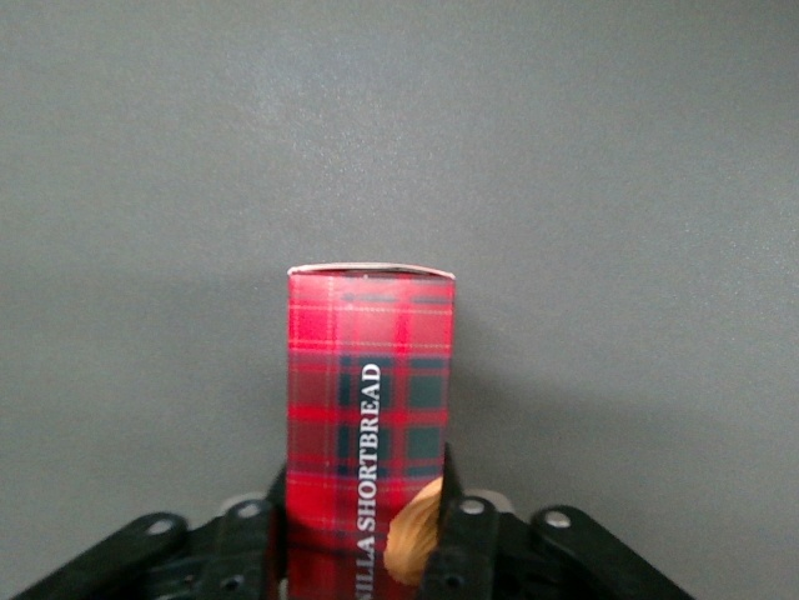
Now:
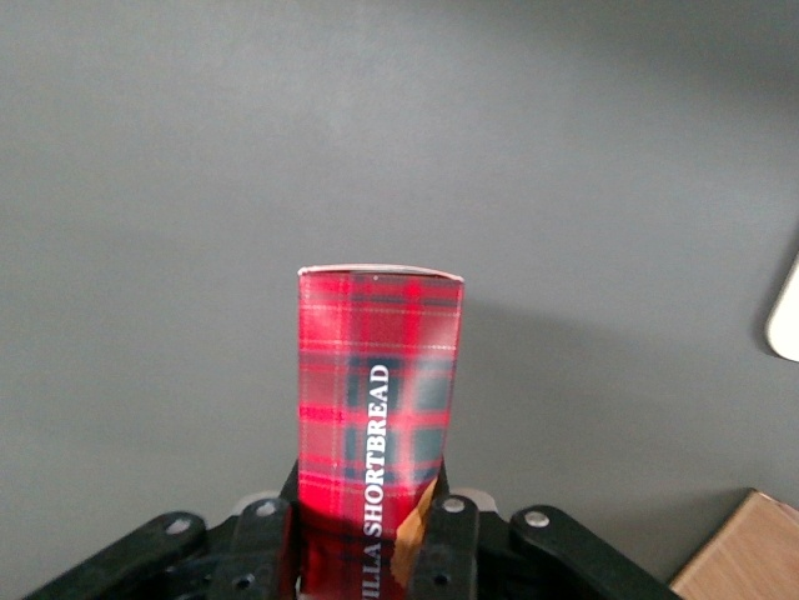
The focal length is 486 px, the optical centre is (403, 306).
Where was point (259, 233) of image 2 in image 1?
[78, 333]
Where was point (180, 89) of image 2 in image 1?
out of view
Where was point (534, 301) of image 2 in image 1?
[712, 499]
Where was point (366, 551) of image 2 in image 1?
moved
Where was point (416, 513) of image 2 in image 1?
moved
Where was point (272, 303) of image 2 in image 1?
[101, 498]
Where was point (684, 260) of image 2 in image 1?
out of view
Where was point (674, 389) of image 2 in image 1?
out of view
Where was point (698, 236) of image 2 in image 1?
out of view
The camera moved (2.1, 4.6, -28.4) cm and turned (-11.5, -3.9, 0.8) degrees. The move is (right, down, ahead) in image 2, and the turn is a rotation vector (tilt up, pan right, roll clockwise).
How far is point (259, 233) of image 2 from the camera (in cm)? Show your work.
In image 1: (78, 333)
Lens distortion: small
Corrected for the turn = (78, 333) rotated by (11.5, 3.9, -0.8) degrees = (121, 240)
Shift in x = 121 - 259 = -138 px
Pixels from centre = 121 - 403 = -282 px
Depth = (focal length · move right - pixels from centre · move ahead) / shift = (486 · 2.1 - (-282) · (-28.4)) / (-138) = (1020.6 - 8008.8) / (-138) = -6988.2 / (-138) = 50.6 cm
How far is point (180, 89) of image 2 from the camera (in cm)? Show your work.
In image 1: out of view, so can't triangulate
Estimated depth ≈ 47.2 cm
